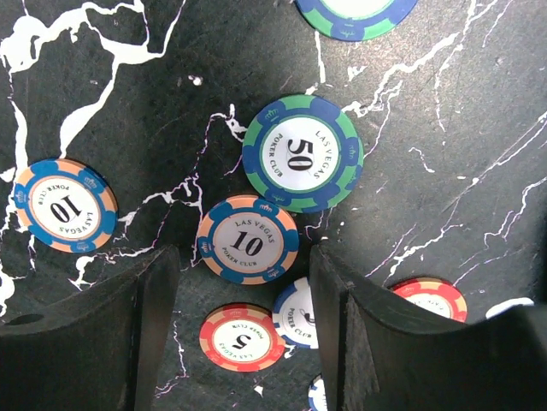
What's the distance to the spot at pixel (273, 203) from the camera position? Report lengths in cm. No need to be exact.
14cm
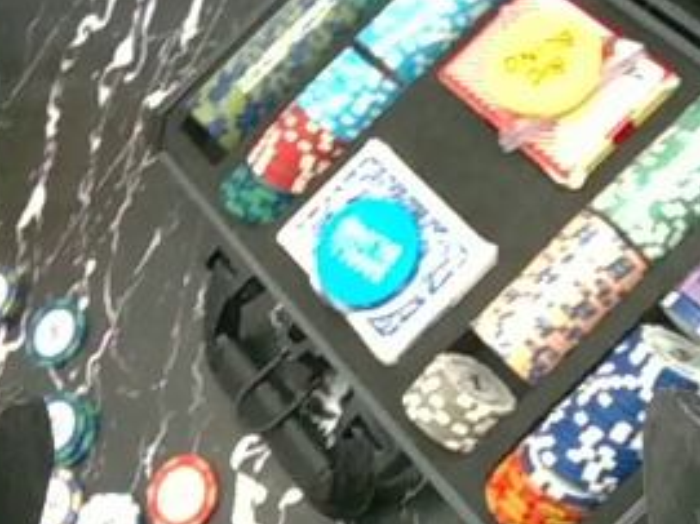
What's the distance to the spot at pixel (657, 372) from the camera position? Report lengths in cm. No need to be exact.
42cm
